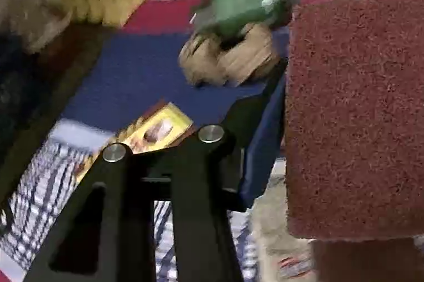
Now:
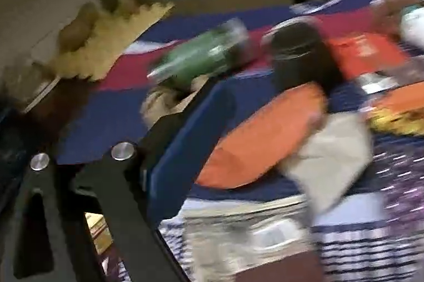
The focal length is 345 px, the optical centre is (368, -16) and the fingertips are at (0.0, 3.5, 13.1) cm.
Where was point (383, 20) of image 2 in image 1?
out of view
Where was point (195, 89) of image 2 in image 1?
[246, 37]
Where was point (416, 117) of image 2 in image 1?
out of view
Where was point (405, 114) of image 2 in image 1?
out of view
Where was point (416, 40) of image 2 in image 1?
out of view
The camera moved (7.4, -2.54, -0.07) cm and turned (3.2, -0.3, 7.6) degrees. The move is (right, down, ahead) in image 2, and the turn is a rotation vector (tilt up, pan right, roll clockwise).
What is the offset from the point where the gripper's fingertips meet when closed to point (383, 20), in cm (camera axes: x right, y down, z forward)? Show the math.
Match in image 1: out of view, so can't triangulate
Depth ≈ 39.7 cm
Right of the camera = (x - centre x) · depth / focal length = (383 - 368) · 39.7 / 345 = 1.7 cm
Down from the camera = (y - centre y) · depth / focal length = (20 - (-16)) · 39.7 / 345 = 4.1 cm
Offset = (right, down, depth) - fingertips = (1.7, 4.1, 39.7) - (0.0, 3.5, 13.1) = (1.7, 0.6, 26.6) cm
Is that point where the fingertips would close? no
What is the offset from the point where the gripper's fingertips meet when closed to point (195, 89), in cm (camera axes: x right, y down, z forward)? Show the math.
Match in image 1: (246, 37)
Lens distortion: too large to triangulate
Depth ≈ 31.3 cm
Right of the camera ≈ -17.9 cm
Down from the camera ≈ 10.8 cm
Offset = (right, down, depth) - fingertips = (-17.9, 10.8, 31.3) - (0.0, 3.5, 13.1) = (-17.9, 7.3, 18.2) cm
Is that point where the fingertips would close? no
